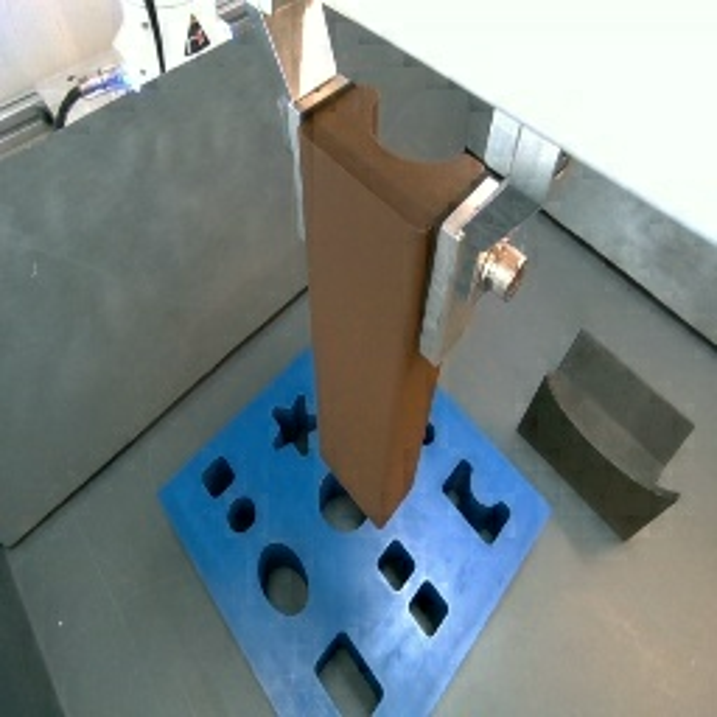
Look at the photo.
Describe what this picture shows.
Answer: A gripper with metal jaws holds a long brown block with a rounded notch above a blue board with variously shaped holes, with a dark grey curved block lying on the grey surface nearby.
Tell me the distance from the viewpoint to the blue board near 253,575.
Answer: approximately 32.5 centimetres
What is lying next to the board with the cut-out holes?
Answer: A dark grey block with a curved, scooped-out face is lying next to the board.
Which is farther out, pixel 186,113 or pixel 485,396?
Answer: pixel 485,396
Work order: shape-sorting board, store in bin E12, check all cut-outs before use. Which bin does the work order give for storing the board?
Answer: Bin E12
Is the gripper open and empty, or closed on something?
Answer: The gripper is closed on an object, holding it between its two metal jaws.
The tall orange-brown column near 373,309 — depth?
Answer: approximately 14.0 centimetres
